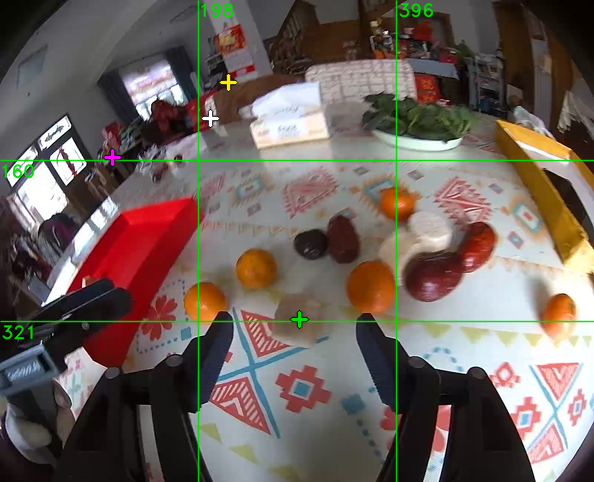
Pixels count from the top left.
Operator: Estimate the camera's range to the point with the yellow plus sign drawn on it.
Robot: 208.7 cm
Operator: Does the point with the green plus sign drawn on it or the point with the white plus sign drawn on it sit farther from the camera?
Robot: the point with the white plus sign drawn on it
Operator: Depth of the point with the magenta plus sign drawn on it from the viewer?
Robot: 285.9 cm
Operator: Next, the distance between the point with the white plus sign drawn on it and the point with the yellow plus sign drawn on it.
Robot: 192.3 cm
